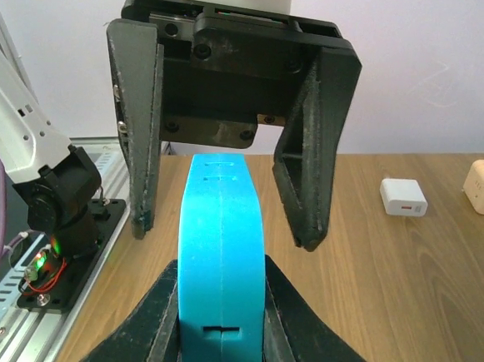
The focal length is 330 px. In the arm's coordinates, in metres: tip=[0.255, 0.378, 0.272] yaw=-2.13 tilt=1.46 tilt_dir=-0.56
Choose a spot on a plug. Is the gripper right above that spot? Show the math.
Plug: pixel (403, 197)
Spot straight below the gripper: (220, 275)
Error right in the picture ≈ 0.242 m
Error up in the picture ≈ 0.288 m
Picture right, in the arm's axes = (cos(yaw), sin(yaw)) = (cos(-2.13), sin(-2.13)) = (-0.531, -0.848)
Picture up, in the arm's axes = (-sin(yaw), cos(yaw)) = (0.848, -0.531)
Move = error right · picture right + error up · picture up = 0.242 · (-0.531, -0.848) + 0.288 · (0.848, -0.531) = (0.116, -0.358) m
Target = tip + move = (0.255, 0.378) + (0.116, -0.358) = (0.371, 0.020) m
Distance to move = √(0.116² + (-0.358)²) = 0.376 m
Lined up (within 0.02 m)? 0.376 ≥ 0.02, so no
